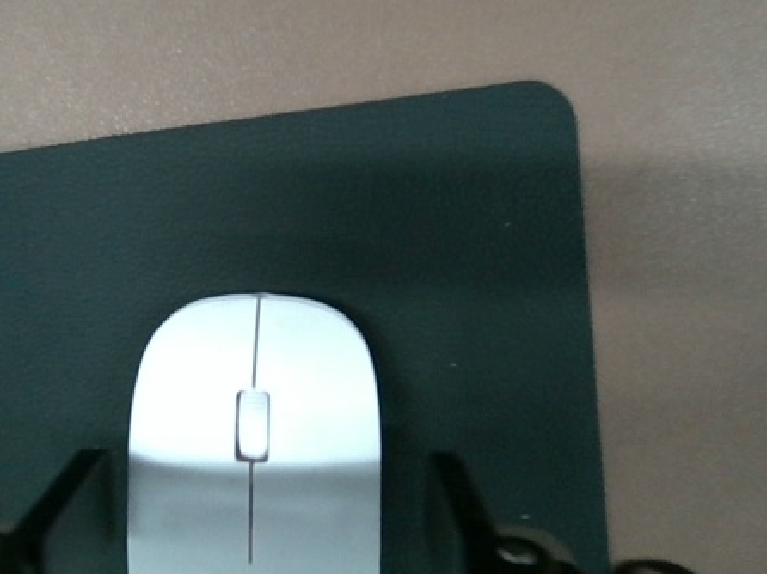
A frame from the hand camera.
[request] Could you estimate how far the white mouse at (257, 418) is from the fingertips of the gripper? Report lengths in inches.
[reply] 1.2 in.
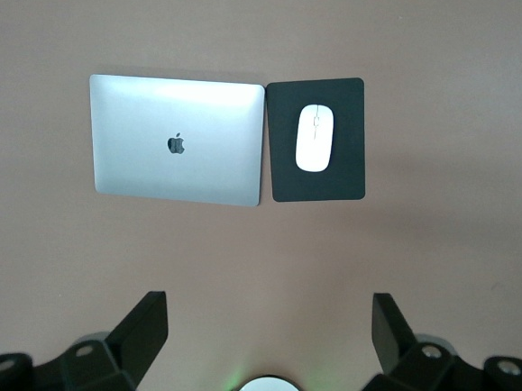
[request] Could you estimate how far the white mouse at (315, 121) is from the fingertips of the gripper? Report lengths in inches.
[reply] 17.6 in.
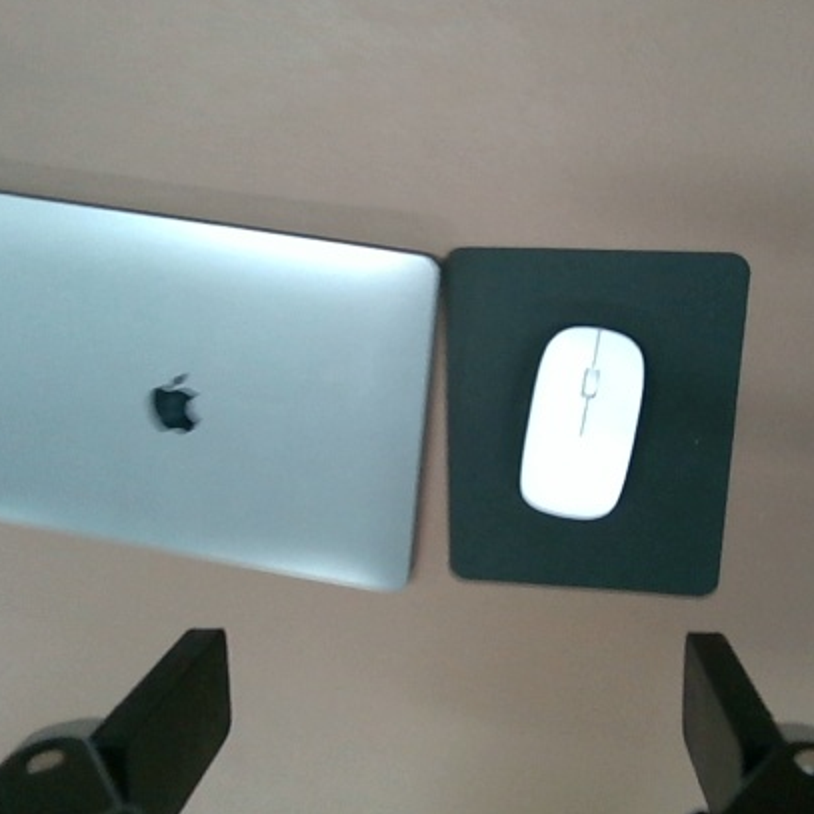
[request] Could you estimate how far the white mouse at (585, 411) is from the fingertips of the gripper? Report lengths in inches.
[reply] 10.5 in.
